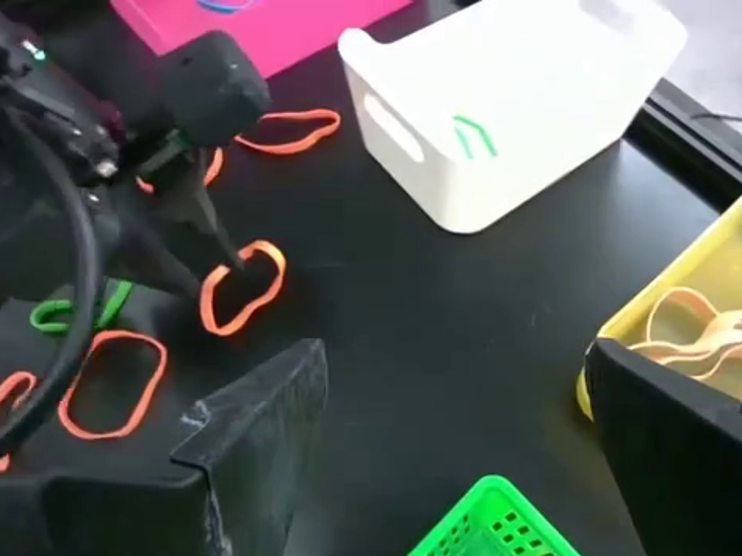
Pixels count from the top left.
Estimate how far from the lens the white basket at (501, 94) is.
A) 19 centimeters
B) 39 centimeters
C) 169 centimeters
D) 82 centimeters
B
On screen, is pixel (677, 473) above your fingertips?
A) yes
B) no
B
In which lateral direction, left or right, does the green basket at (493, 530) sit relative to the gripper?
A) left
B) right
B
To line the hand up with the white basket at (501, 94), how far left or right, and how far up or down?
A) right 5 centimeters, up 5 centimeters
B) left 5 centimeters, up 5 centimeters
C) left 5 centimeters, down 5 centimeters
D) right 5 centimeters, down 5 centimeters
A
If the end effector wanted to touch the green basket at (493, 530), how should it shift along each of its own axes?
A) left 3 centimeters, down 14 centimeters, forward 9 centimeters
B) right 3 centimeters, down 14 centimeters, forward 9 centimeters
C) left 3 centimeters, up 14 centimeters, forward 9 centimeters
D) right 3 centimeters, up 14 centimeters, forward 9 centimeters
B
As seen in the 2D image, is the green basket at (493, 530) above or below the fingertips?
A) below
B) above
A
